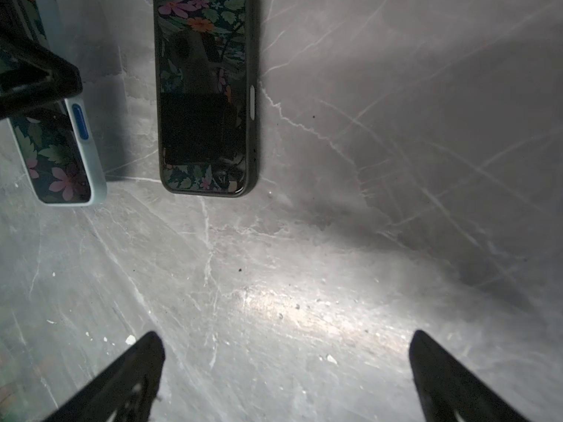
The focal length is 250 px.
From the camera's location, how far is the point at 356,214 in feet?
0.44

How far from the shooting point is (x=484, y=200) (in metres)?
0.11

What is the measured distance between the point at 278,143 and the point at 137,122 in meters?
0.12

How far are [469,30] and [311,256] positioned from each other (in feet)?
0.41

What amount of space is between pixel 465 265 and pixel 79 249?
304mm

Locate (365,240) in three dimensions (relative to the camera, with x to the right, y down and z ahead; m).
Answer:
(0.045, 0.014, 0.133)

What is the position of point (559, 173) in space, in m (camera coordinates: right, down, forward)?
(0.113, -0.014, 0.099)

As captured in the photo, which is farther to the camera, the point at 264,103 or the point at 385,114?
the point at 264,103

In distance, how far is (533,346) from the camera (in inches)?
4.31

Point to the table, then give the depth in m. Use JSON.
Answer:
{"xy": [411, 179], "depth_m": 0.121}

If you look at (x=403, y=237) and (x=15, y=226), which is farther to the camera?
(x=15, y=226)

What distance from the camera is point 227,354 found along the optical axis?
0.18m

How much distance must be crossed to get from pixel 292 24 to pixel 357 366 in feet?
0.60

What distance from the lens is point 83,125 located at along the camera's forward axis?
154 mm

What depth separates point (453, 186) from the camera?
11.4cm

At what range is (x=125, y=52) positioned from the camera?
185 millimetres

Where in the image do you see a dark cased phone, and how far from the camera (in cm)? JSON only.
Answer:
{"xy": [204, 102], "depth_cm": 15.1}

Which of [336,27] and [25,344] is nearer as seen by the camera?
[336,27]

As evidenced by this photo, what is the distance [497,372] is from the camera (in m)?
0.12
